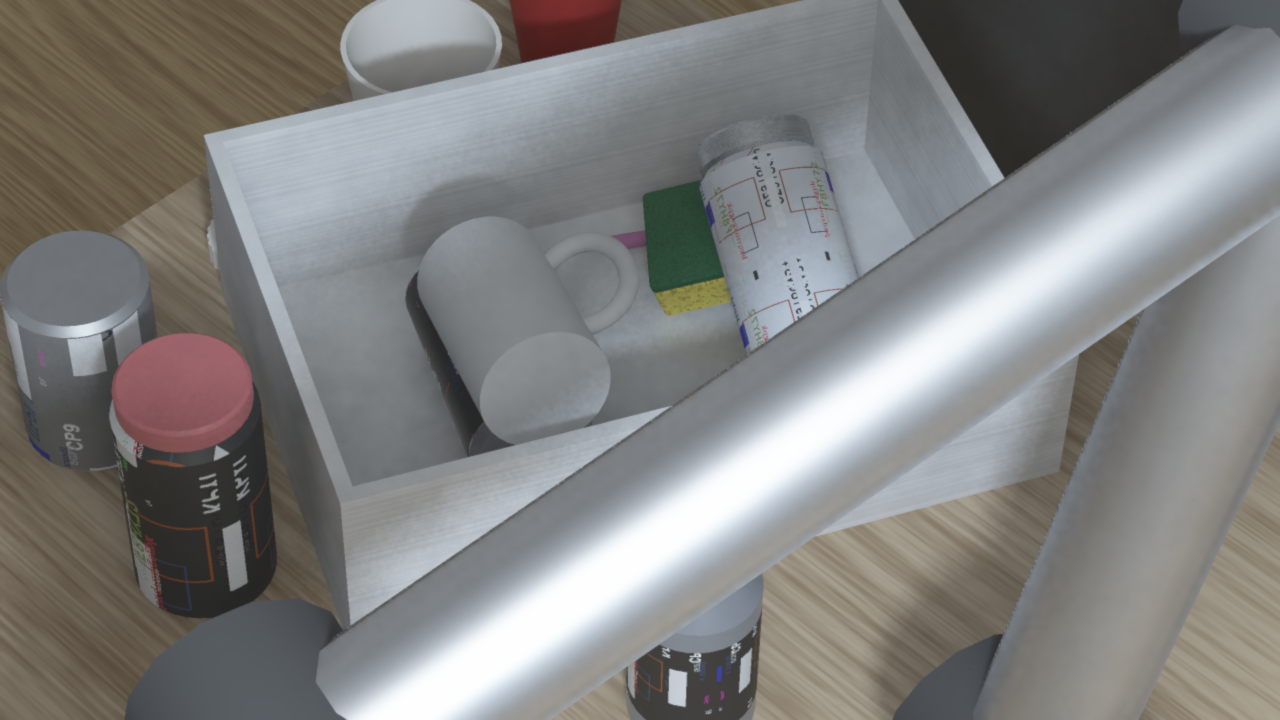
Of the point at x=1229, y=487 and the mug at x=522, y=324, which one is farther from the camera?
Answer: The mug at x=522, y=324
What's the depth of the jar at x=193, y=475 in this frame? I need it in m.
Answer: ~1.53 m
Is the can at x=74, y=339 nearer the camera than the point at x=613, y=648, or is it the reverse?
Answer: The point at x=613, y=648
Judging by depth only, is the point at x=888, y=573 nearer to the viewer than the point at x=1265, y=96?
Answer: Nope
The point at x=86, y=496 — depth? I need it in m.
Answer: ~1.67 m
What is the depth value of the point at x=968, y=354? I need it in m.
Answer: ~1.12 m
